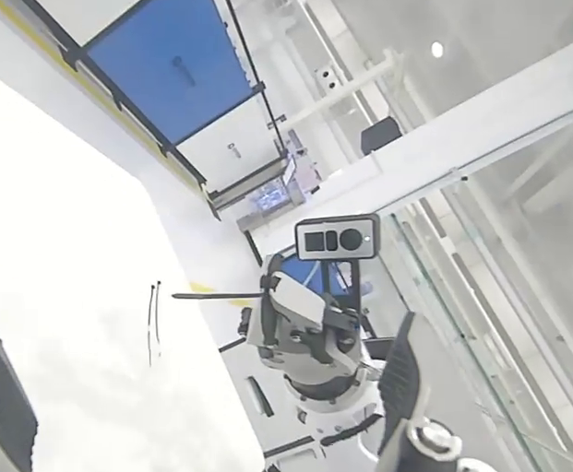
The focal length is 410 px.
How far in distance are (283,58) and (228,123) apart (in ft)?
7.257

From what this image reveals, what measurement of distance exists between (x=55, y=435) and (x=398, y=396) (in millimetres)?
285

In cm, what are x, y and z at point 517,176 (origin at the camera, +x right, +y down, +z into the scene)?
(198.7, -49.9, 446.5)

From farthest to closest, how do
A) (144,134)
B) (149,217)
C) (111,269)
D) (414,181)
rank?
1. (414,181)
2. (144,134)
3. (149,217)
4. (111,269)

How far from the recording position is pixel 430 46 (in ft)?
15.450

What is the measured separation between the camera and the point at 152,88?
2270 millimetres

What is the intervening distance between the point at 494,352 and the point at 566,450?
1129 mm

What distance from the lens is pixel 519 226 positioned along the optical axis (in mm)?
4698

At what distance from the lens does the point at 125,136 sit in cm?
215.7

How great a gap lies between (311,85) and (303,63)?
0.257 m

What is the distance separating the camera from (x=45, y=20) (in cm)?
168.2

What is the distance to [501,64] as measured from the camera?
4140mm

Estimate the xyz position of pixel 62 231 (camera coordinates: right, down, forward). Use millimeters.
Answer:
(-247, -5, 408)

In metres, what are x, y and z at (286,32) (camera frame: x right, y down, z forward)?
(-0.091, -2.149, 4.770)

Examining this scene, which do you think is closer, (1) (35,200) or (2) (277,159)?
(1) (35,200)

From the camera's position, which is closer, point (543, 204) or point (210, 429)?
point (210, 429)

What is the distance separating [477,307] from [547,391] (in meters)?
1.055

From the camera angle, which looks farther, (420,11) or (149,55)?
(420,11)

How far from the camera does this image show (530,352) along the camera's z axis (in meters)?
4.900

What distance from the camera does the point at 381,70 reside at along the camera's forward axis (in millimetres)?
4563

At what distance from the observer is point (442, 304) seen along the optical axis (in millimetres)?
4769

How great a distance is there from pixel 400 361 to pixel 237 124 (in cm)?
293.3

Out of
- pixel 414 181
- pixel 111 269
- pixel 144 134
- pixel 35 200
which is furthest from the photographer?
pixel 414 181
